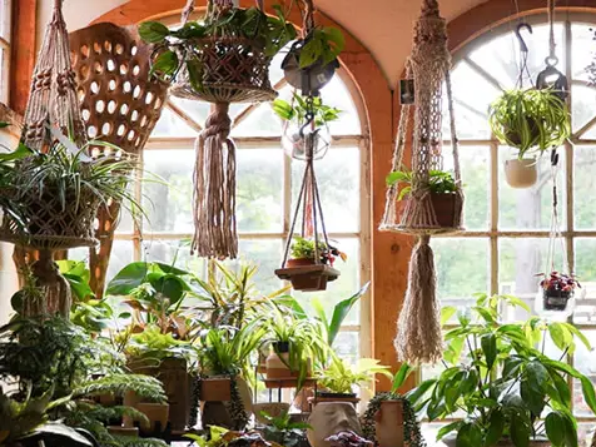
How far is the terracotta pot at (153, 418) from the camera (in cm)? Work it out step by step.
Edge pixels: (135, 407), (169, 407)
Actual span ≈ 10.1 cm
Span in the image = 169 − 135 = 34 px
Focal length ≈ 1150 px
Depth = focal length × actual span / span in the image = 1150 × 10.1 / 34 = 341.6 cm
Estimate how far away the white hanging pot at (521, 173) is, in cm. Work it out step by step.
Edge pixels: (504, 173), (537, 173)
Actual span ≈ 12.9 cm
Span in the image = 537 − 504 = 33 px
Depth = focal length × actual span / span in the image = 1150 × 12.9 / 33 = 449.5 cm
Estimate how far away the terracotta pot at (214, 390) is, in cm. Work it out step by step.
Edge pixels: (200, 389), (230, 389)
Actual span ≈ 9.6 cm
Span in the image = 230 − 200 = 30 px
Depth = focal length × actual span / span in the image = 1150 × 9.6 / 30 = 368.0 cm
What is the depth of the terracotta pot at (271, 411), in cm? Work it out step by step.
Edge pixels: (252, 410), (289, 409)
Actual span ≈ 12.3 cm
Span in the image = √((289 − 252)² + (410 − 409)²) = 37 px
Depth = focal length × actual span / span in the image = 1150 × 12.3 / 37 = 382.3 cm
